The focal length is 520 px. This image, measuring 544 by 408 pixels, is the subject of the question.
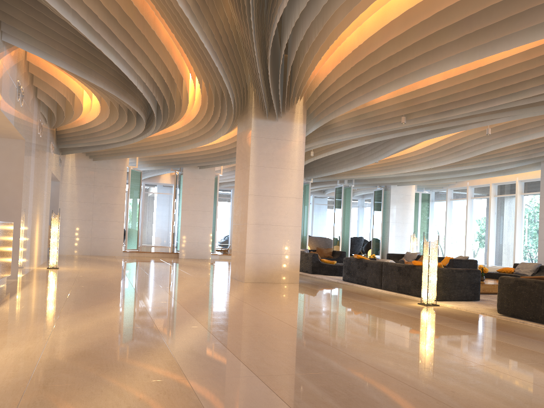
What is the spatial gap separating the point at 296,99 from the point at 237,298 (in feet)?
16.6

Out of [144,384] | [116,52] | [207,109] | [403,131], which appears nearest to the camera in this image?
[144,384]

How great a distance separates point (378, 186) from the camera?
23.6m

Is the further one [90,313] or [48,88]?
[48,88]

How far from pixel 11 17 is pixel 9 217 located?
4019 millimetres

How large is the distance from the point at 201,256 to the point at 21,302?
13632 millimetres

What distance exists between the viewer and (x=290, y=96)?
10745 millimetres

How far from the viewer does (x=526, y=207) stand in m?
19.2

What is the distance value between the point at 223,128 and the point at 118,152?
6.42 meters

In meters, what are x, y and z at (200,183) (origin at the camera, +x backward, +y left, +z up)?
(-20.56, 2.79, 0.79)

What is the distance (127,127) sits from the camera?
556 inches

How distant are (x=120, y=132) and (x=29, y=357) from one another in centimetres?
1128

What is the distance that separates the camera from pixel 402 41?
7.52 m

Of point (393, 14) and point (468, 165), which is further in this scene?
point (468, 165)

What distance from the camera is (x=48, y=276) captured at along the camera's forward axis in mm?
10458

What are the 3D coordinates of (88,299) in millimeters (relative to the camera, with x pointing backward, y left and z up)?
(-7410, 2613, -1354)

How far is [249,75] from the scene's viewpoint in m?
10.7

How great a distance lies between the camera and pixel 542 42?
750cm

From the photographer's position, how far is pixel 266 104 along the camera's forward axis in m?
10.3

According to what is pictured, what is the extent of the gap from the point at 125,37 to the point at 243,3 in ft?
7.09

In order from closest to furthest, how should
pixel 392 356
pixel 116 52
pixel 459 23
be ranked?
1. pixel 392 356
2. pixel 459 23
3. pixel 116 52

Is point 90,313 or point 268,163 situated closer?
point 90,313

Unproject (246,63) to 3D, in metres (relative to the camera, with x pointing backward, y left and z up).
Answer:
(-9.60, 0.47, 2.54)
